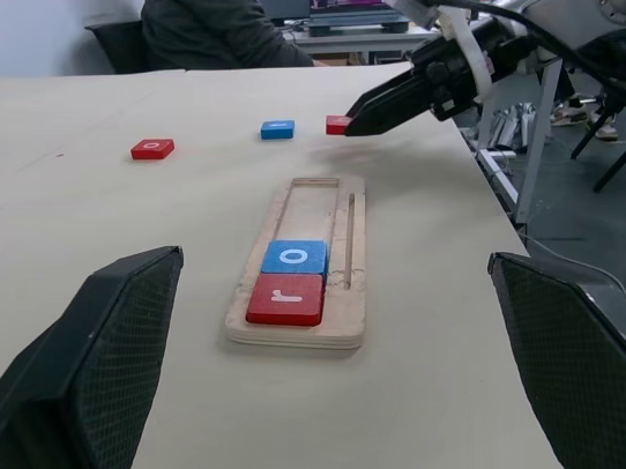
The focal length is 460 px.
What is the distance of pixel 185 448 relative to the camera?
12.5 centimetres

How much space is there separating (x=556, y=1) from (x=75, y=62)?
3.325ft

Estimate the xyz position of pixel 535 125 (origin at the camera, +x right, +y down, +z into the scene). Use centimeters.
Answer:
(68.5, -33.7, 140.3)

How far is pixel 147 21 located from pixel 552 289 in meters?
1.10

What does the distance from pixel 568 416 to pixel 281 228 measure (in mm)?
198

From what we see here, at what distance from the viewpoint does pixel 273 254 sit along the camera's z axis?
0.22 metres

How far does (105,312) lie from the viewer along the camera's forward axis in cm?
6.6

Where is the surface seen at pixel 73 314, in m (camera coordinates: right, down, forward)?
(-0.035, 0.012, 0.065)

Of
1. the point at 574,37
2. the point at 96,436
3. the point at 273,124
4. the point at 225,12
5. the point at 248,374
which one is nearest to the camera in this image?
the point at 96,436

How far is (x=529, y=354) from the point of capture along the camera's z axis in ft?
0.28

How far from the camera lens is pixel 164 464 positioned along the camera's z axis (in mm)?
116

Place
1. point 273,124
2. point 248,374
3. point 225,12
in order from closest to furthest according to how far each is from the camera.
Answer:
point 248,374 → point 273,124 → point 225,12

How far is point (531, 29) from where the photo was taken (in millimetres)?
296

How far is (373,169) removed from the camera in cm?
33.5

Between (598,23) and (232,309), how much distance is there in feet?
0.93

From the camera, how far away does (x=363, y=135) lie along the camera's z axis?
14.33 inches

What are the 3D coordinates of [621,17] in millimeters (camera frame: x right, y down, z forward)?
(188, -132, 277)

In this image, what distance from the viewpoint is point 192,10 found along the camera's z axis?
970 millimetres

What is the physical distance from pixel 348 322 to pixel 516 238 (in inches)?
4.87

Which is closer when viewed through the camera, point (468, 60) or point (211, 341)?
point (211, 341)

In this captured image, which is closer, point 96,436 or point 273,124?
point 96,436

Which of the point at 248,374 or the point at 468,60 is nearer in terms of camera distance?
the point at 248,374
